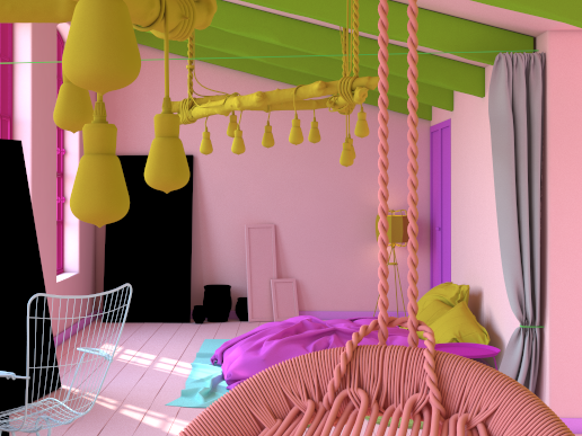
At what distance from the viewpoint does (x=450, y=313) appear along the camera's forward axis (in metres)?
9.44

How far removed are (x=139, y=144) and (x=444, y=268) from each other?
4.36 metres

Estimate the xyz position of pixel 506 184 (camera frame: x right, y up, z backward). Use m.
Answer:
(1.59, 0.25, -7.48)

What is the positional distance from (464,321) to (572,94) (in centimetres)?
266

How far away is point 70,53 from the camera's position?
1.24m

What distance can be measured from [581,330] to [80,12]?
22.0ft

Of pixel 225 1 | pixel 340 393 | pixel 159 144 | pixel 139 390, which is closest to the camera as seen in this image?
pixel 340 393

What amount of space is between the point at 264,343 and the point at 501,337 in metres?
2.11

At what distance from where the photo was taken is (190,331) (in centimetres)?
1226

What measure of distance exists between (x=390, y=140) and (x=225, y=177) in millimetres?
2268

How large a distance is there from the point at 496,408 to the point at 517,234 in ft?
21.1

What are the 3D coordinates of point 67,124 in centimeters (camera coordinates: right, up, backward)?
(-55, 23, -242)

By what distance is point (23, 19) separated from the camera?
7.68 feet

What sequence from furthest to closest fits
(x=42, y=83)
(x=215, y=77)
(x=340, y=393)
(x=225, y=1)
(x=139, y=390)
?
1. (x=215, y=77)
2. (x=42, y=83)
3. (x=225, y=1)
4. (x=139, y=390)
5. (x=340, y=393)

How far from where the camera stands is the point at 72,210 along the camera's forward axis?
1.67 metres

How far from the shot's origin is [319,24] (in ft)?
31.5

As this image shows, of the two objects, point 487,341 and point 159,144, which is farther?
point 487,341

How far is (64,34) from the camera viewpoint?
12084mm

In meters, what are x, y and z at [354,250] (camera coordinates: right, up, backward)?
(0.85, -0.43, -13.43)

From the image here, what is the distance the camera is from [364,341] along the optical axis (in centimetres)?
909

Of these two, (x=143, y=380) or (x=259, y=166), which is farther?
(x=259, y=166)

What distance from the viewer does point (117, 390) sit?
28.8ft

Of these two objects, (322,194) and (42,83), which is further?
(322,194)
